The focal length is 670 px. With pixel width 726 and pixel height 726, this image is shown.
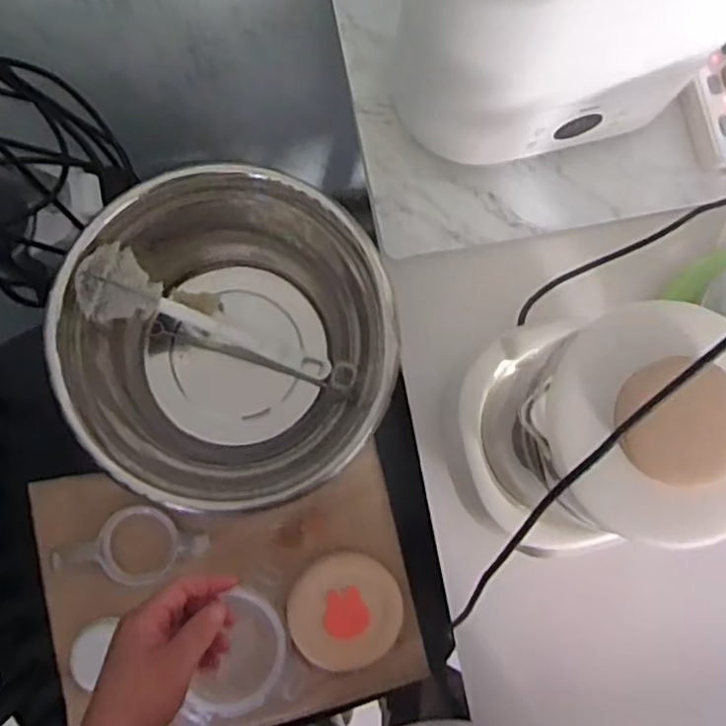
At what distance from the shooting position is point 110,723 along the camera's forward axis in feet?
1.250

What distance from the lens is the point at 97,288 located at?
1.688 ft

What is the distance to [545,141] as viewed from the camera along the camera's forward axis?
579mm

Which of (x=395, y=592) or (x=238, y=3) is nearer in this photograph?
(x=395, y=592)

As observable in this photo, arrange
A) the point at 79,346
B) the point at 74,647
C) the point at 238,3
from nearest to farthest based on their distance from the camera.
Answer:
1. the point at 79,346
2. the point at 74,647
3. the point at 238,3

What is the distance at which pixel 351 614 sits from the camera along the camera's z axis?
0.591 metres

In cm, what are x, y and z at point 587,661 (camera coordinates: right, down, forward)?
(19.3, 25.7, 57.6)

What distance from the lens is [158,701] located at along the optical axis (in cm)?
39.4

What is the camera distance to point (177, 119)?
0.961 metres

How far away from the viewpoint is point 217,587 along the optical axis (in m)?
0.461

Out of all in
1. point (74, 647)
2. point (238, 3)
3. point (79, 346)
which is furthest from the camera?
point (238, 3)

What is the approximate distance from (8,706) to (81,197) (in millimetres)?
478

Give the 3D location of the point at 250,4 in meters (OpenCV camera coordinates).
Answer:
(-0.122, -0.387, 0.722)

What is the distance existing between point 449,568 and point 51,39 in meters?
0.684

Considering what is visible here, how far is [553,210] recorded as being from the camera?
633mm

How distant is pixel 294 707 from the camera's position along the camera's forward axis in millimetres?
591

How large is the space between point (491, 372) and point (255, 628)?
1.396 feet

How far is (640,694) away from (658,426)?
1.088 ft

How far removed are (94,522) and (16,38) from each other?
512 mm

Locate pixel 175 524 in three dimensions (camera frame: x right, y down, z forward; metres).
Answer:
(-0.168, 0.144, 0.598)

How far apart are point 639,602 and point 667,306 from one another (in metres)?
0.329

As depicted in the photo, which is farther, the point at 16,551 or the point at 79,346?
the point at 16,551
